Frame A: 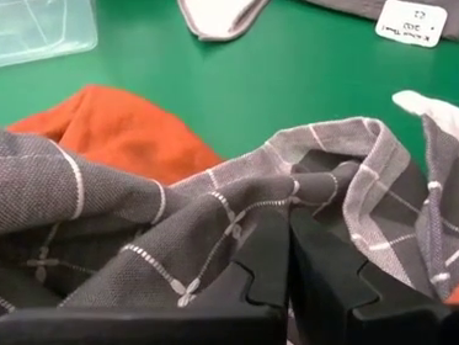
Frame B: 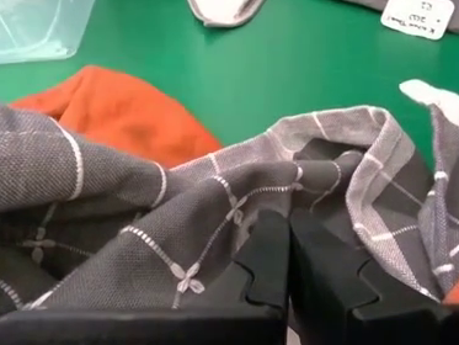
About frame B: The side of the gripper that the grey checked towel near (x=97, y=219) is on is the left.
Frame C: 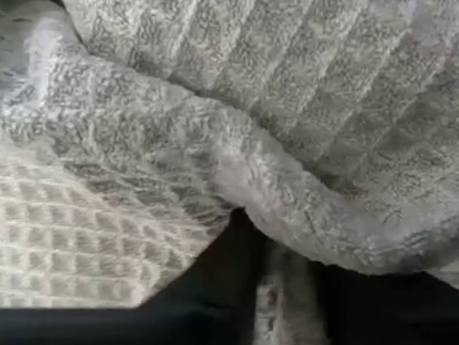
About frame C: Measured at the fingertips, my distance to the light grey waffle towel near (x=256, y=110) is 4 cm.
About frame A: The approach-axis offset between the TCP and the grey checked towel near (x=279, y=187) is 5 cm.
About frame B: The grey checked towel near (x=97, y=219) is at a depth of 15 cm.
